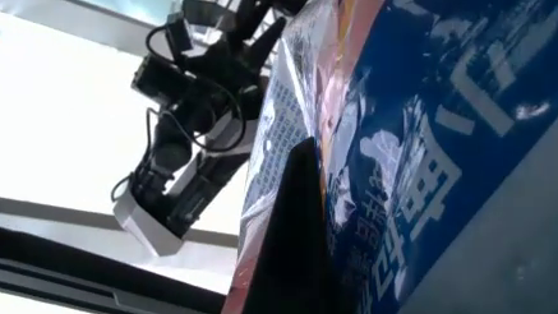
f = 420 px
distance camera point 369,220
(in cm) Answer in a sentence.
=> From the viewpoint of this photo, point 369,220 is 7.3 centimeters away.
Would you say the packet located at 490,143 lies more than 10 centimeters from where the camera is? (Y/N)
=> N
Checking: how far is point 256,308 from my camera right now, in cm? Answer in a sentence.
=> Judging by eye, point 256,308 is 7.5 centimeters from the camera.
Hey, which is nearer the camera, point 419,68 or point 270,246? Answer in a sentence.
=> Looking at point 419,68 and point 270,246, what sits nearer the lens is point 419,68.
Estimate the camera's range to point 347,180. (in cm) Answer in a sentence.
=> Looking through the camera, point 347,180 is about 8.0 centimeters away.
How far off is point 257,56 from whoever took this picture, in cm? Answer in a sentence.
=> The depth of point 257,56 is 57.2 centimeters.
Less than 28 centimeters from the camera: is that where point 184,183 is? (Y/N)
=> N
